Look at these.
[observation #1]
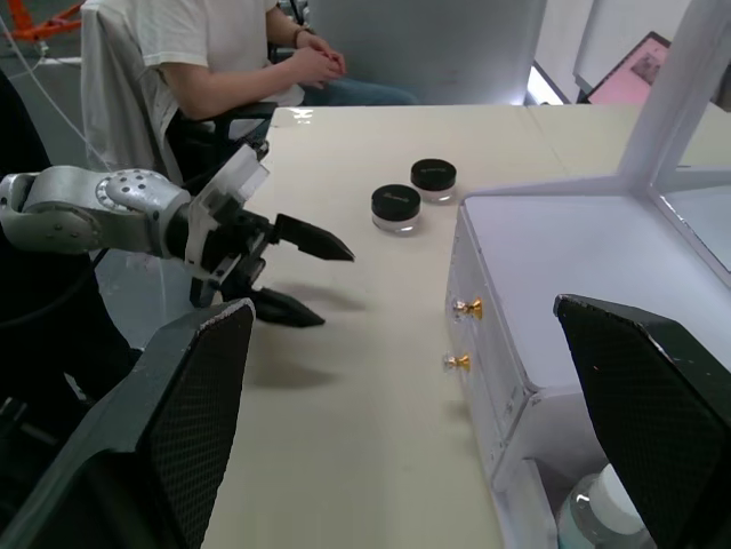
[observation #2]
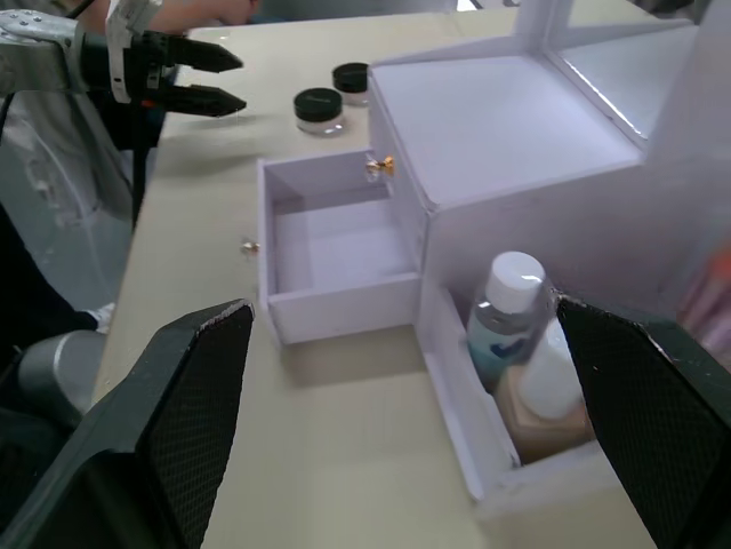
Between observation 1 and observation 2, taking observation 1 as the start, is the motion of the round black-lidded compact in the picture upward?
yes

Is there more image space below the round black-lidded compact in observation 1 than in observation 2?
no

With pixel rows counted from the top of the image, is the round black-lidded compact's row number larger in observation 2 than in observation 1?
no

